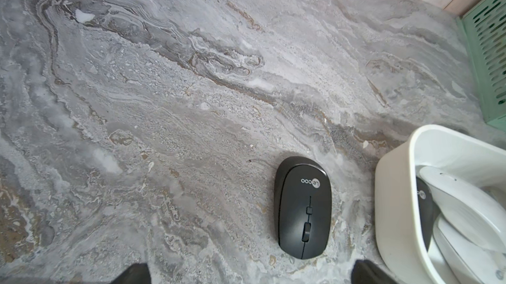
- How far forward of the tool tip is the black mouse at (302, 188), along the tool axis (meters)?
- About 0.109 meters
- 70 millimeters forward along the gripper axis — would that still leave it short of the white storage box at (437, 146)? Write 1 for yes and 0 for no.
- 1
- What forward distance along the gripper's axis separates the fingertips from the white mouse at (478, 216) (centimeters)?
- About 10.4 centimeters
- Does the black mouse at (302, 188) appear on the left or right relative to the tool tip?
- Right
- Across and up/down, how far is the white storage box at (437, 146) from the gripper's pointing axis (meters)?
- Right 0.218 meters and down 0.026 meters
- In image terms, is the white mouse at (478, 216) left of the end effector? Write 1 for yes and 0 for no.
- 0
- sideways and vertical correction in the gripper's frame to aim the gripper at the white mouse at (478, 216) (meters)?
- Right 0.233 meters and down 0.071 meters
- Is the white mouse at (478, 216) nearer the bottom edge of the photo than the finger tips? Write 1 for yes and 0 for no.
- 0
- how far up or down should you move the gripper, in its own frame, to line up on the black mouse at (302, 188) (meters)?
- Down 0.042 meters
